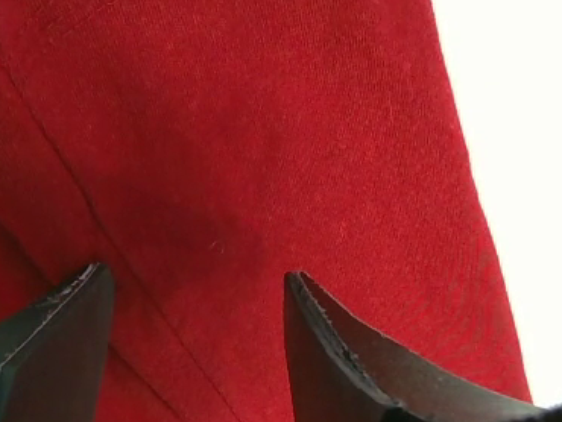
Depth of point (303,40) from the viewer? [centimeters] Point (303,40) sits about 16 cm away.
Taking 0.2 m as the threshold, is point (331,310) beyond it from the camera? no
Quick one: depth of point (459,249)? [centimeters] I'd say 21 cm.
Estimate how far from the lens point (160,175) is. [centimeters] Point (160,175) sits about 15 cm away.
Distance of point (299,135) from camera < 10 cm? no
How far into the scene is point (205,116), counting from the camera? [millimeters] Approximately 151 mm.
